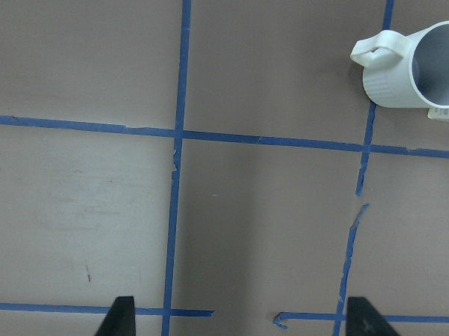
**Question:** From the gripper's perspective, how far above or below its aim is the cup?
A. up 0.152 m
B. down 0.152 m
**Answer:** A

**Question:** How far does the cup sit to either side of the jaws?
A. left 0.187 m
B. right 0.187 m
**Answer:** B

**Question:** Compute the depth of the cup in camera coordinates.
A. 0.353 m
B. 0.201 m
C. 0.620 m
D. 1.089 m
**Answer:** A

